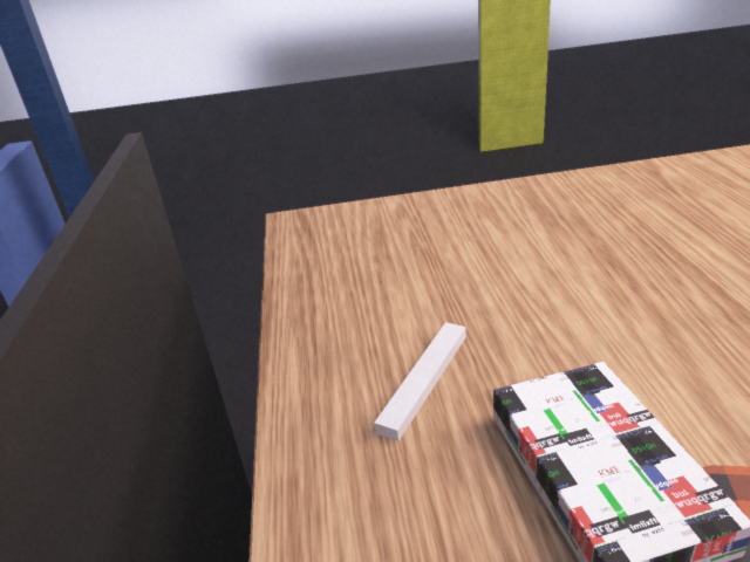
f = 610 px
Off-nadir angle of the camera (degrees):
58°
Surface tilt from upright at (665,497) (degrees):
90°
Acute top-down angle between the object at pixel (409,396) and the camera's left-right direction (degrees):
61°
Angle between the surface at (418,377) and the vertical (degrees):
90°
